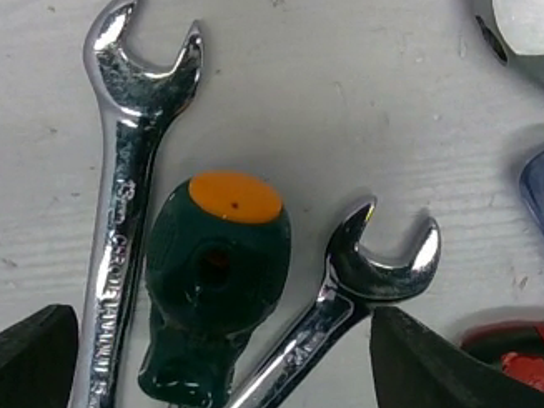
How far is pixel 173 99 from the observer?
15.9cm

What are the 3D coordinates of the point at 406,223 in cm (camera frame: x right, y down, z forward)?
(3.5, 0.5, 16.9)

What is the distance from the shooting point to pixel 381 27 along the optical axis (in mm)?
155

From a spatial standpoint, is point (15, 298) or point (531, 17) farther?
point (15, 298)

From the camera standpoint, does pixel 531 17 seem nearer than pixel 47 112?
Yes

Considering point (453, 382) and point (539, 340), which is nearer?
point (453, 382)

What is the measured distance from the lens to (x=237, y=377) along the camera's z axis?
0.186 meters

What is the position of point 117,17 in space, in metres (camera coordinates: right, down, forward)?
(-0.036, -0.043, 0.154)

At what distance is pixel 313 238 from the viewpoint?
17.1 centimetres

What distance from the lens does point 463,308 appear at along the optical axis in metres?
0.177

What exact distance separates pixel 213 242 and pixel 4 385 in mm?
53

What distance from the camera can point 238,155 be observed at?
16.5cm

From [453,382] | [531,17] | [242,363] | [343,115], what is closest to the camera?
[453,382]

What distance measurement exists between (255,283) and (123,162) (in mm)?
48

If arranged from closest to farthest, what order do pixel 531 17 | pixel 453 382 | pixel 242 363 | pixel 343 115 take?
pixel 453 382
pixel 531 17
pixel 343 115
pixel 242 363

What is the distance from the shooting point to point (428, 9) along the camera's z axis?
6.04 inches

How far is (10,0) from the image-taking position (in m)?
0.155

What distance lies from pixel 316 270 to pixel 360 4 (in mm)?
67

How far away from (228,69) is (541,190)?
0.264 feet

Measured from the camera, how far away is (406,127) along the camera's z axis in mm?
162

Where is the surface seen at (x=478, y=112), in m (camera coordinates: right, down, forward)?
(0.050, -0.022, 0.161)

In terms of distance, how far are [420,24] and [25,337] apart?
110mm
